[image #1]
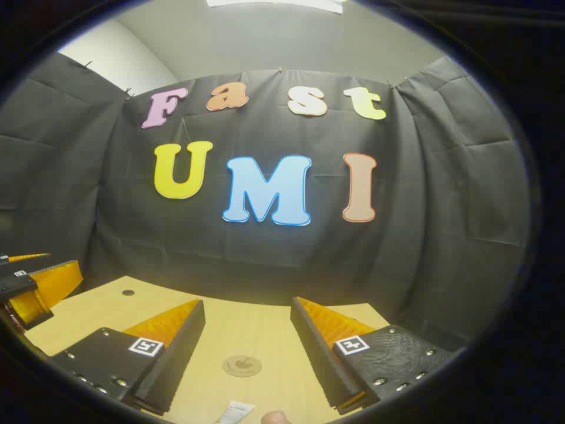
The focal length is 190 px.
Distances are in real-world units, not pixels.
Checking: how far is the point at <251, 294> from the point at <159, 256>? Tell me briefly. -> The distance is about 44.7cm.
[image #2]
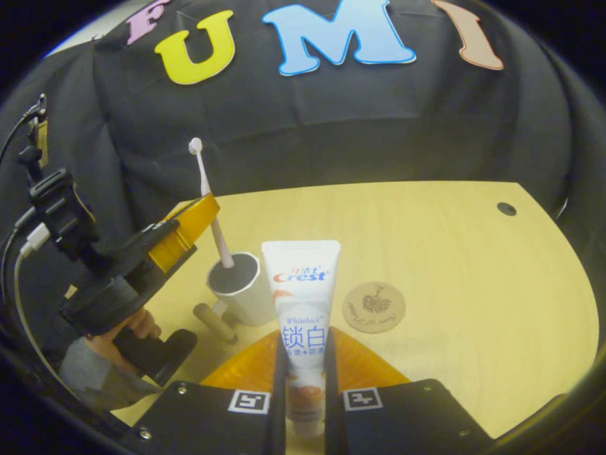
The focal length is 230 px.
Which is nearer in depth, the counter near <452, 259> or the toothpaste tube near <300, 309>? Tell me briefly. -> The toothpaste tube is the nearer one.
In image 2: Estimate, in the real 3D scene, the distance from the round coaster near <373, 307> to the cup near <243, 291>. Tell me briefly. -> ~16.0cm
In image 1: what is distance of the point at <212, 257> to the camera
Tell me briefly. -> The depth is 70.4cm.
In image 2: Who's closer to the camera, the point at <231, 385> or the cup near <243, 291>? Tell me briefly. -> The closer one is the point at <231, 385>.
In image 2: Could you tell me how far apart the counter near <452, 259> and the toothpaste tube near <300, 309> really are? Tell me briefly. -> Looks like 29.3cm.
